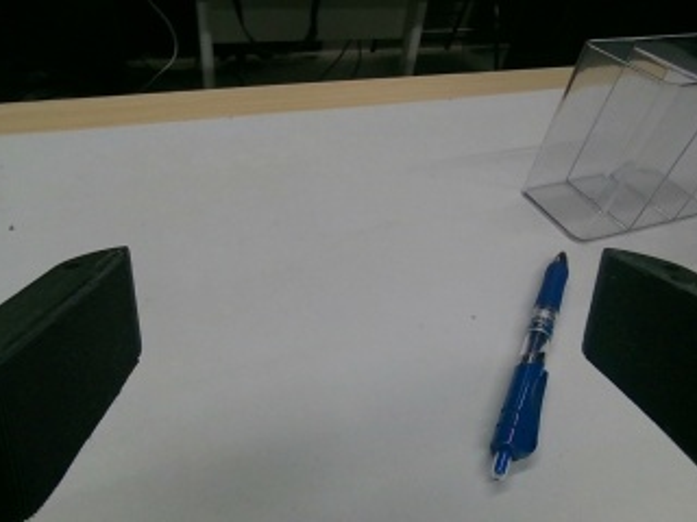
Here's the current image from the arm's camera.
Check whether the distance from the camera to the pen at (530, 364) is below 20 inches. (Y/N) Y
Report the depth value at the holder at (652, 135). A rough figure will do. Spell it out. ten inches
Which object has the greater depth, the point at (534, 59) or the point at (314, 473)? the point at (534, 59)
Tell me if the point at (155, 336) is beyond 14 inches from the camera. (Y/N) N
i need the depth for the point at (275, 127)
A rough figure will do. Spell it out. fourteen inches
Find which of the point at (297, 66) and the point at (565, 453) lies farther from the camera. the point at (297, 66)
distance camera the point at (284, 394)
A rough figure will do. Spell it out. eight inches
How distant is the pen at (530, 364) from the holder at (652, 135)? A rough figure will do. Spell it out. five inches
